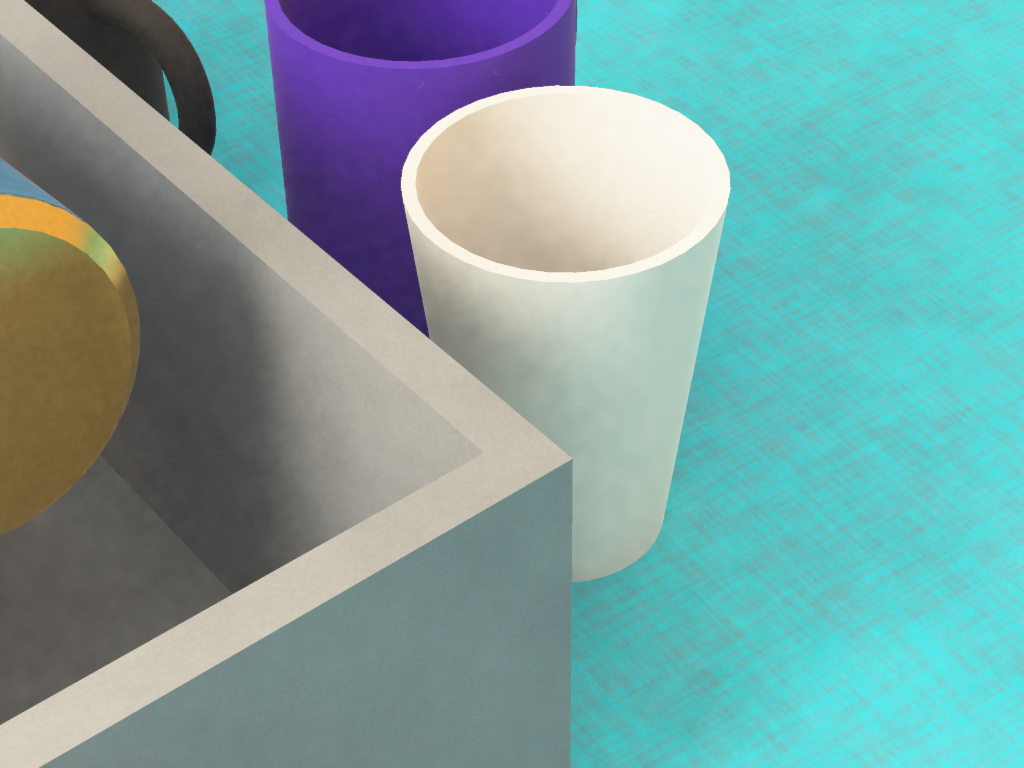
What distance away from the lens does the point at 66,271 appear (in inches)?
13.64

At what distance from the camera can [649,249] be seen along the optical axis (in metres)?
0.471

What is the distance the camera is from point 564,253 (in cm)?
48.1

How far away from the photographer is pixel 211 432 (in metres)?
0.440

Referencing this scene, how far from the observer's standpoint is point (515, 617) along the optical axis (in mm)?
354

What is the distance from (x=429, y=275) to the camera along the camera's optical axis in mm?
429

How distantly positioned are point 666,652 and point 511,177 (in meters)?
0.112

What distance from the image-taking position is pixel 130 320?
36.0 cm

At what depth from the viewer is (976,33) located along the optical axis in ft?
2.135

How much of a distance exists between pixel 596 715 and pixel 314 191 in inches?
5.48

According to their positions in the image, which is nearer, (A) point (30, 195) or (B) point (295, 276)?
(A) point (30, 195)

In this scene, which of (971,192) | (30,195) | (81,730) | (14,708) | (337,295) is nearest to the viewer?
(81,730)

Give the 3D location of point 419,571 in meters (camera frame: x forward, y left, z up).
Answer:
(0.329, 0.015, -0.030)

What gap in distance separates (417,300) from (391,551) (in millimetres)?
180

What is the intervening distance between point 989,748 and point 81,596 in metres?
0.205

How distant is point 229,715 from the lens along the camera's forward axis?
31.7 cm

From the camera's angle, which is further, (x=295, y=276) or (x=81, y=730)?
(x=295, y=276)

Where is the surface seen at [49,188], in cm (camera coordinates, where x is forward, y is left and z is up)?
(45.5, 10.1, 4.3)

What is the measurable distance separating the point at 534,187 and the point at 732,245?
0.118m

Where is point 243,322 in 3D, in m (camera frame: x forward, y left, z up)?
(0.399, 0.051, 0.012)

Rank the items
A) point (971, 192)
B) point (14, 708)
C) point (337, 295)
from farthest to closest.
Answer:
point (971, 192), point (14, 708), point (337, 295)

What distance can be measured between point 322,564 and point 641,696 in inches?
5.93

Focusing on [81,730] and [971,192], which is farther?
[971,192]
